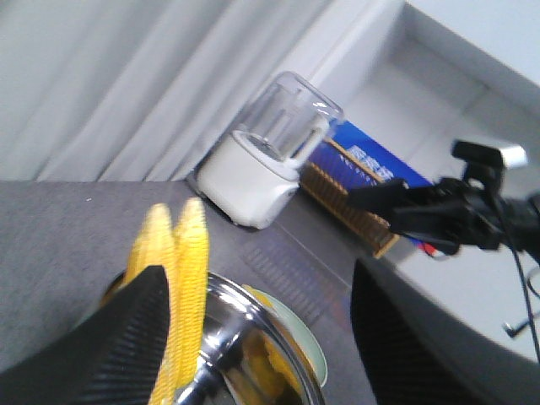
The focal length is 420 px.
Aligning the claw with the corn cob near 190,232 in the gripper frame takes 0.060 m left and 0.113 m down.
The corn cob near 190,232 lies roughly 0.279 m from the fingertips.
